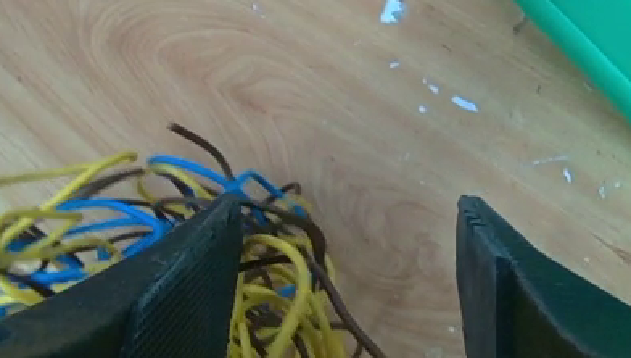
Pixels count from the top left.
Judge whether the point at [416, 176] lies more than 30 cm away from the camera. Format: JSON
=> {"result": false}
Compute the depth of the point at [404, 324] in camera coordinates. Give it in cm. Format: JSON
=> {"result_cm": 20.1}
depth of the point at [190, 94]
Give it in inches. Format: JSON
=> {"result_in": 9.3}
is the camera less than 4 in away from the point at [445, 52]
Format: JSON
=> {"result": false}
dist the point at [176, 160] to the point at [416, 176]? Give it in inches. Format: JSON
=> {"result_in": 3.1}
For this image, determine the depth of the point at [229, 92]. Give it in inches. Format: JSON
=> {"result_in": 9.2}
